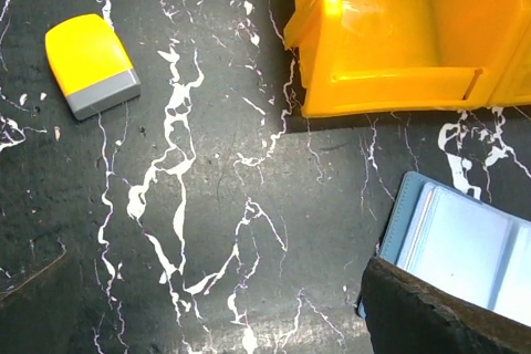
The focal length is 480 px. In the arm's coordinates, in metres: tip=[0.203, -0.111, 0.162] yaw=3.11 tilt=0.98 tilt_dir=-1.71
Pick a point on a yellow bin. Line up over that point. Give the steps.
Yellow bin: pixel (407, 41)
Where the gripper would land: (181, 260)
Error right in the picture ~ 0.152 m
Error up in the picture ~ 0.150 m
Picture right, in the arm's axes = (cos(yaw), sin(yaw)) = (cos(3.11), sin(3.11)) = (-1.000, 0.032)
Picture up, in the arm's axes = (-sin(yaw), cos(yaw)) = (-0.032, -1.000)
Move = error right * picture right + error up * picture up = 0.152 * (-1.000, 0.032) + 0.150 * (-0.032, -1.000) = (-0.157, -0.145) m
New position = tip + move = (0.203, -0.111) + (-0.157, -0.145) = (0.046, -0.256) m
Distance to move = sqrt((-0.157)**2 + (-0.145)**2) = 0.214 m
Lined up before moving (within 0.02 m)? 0.214 >= 0.02, so no
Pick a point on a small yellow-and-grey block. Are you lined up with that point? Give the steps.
Small yellow-and-grey block: pixel (91, 65)
Where the gripper would land: (181, 260)
Error right in the picture ~ -0.056 m
Error up in the picture ~ 0.111 m
Picture right, in the arm's axes = (cos(yaw), sin(yaw)) = (cos(3.11), sin(3.11)) = (-1.000, 0.032)
Picture up, in the arm's axes = (-sin(yaw), cos(yaw)) = (-0.032, -1.000)
Move = error right * picture right + error up * picture up = -0.056 * (-1.000, 0.032) + 0.111 * (-0.032, -1.000) = (0.052, -0.113) m
New position = tip + move = (0.203, -0.111) + (0.052, -0.113) = (0.255, -0.224) m
Distance to move = sqrt(0.052**2 + (-0.113)**2) = 0.124 m
Lined up (within 0.02 m)? 0.124 >= 0.02, so no
